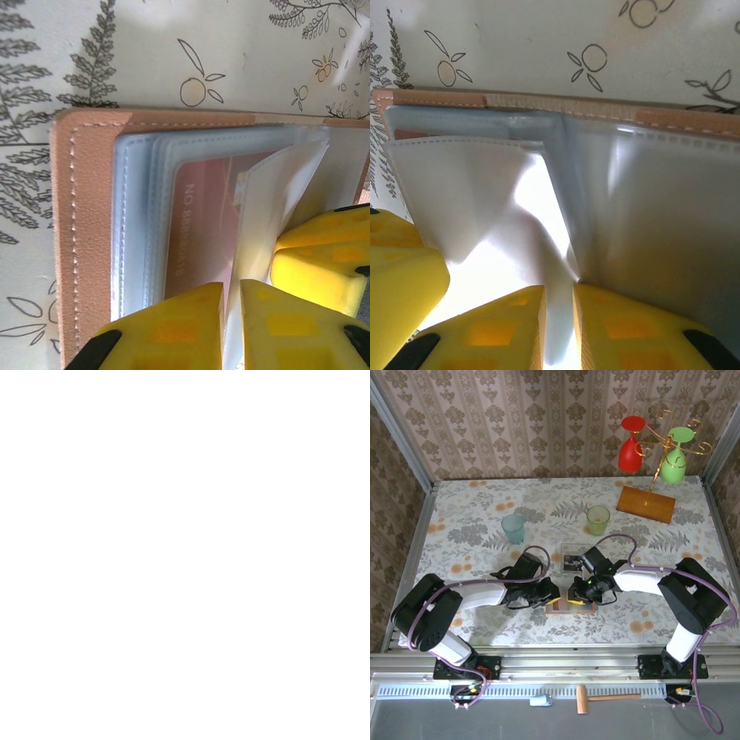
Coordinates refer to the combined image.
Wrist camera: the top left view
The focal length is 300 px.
**My fingers vs the card holder at <82, 231>: how far apart, left to right, in cm?**
Left: 3.5 cm

**What distance is the card holder at <82, 231> from the camera at, in cm?**
7.0 cm

**For alignment with the card holder at <82, 231>, how much vertical motion in the tool frame does the gripper need, in cm?**
Up: 3.2 cm

